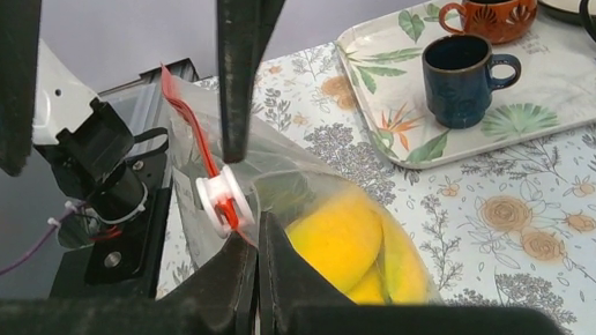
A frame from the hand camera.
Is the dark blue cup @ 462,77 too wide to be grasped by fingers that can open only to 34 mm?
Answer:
Yes.
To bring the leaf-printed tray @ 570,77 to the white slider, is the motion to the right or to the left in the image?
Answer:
Left.
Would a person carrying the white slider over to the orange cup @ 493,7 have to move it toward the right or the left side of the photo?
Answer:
Right.
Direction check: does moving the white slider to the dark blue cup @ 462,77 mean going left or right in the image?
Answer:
Right.
